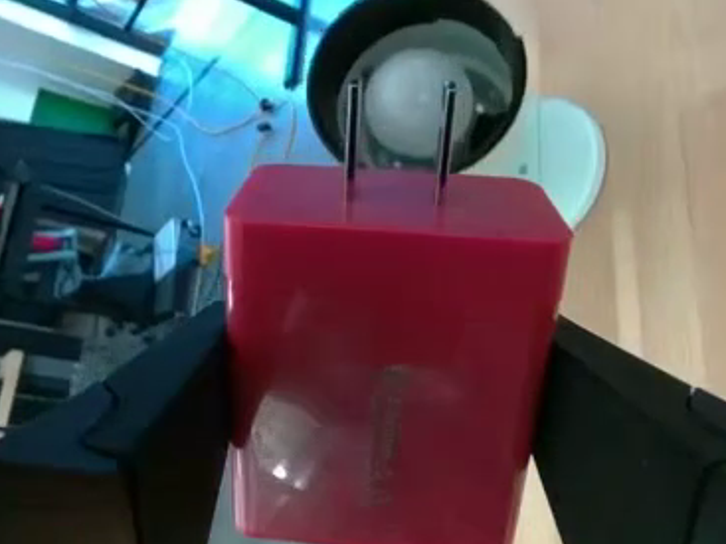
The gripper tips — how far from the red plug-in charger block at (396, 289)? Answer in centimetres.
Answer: 2.5 centimeters
